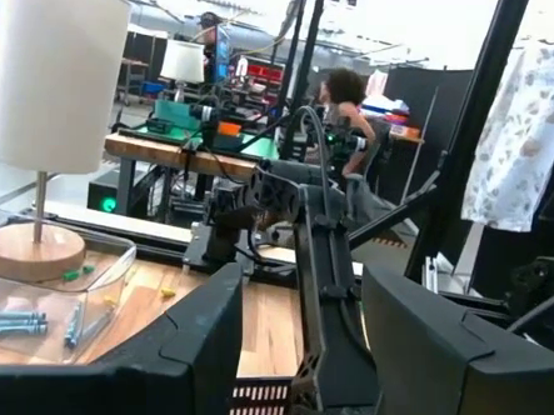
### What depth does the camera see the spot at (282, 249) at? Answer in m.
0.910 m

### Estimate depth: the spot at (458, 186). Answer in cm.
70.6 cm

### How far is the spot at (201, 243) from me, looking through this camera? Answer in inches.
31.6 in

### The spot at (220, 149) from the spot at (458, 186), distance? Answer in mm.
1441 mm

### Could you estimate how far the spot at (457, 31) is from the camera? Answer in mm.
4103 mm

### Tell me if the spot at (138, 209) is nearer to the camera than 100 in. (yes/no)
Yes

